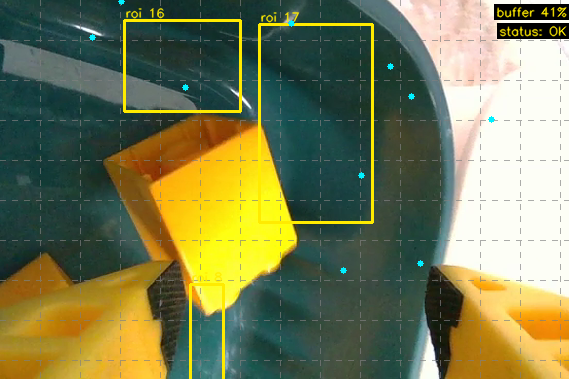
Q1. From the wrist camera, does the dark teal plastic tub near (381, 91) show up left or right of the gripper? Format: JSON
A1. {"value": "right"}

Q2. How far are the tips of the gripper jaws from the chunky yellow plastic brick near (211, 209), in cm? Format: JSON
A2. {"value_cm": 2.8}

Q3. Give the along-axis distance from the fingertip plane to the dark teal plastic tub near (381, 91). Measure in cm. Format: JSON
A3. {"value_cm": 2.8}

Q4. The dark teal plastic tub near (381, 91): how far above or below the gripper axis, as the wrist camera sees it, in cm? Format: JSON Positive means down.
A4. {"down_cm": -3.7}

